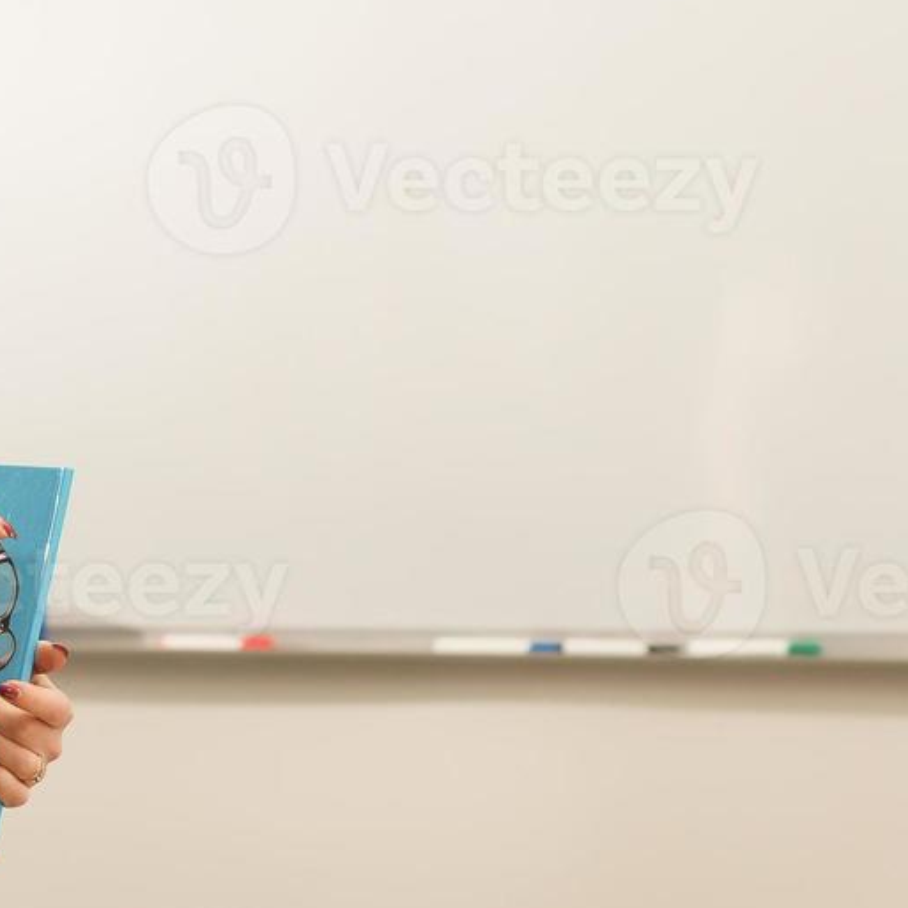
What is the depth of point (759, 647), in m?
2.291
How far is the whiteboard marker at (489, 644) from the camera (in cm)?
234.2
